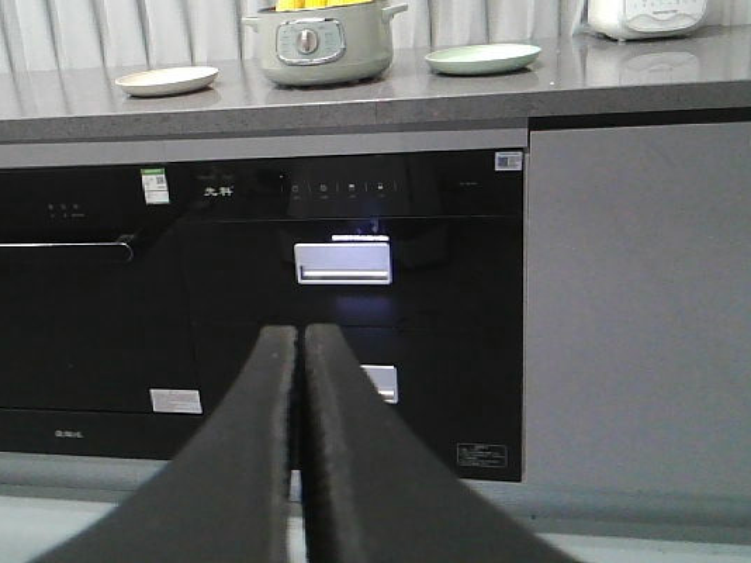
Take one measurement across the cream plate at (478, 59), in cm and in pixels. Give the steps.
Actual size ≈ 18.7 cm
Edges: (426, 59), (533, 59)
Apparent size = 533 - 426 = 107 px
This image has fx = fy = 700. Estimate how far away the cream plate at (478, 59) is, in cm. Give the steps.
Depth = focal length · actual size / apparent size = 700 · 18.7 / 107 = 122.3 cm
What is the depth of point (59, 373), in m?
1.41
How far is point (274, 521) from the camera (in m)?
0.07
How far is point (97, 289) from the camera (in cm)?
131.4
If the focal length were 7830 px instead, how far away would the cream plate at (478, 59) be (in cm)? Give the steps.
Depth = focal length · actual size / apparent size = 7830 · 18.7 / 107 = 1368.4 cm
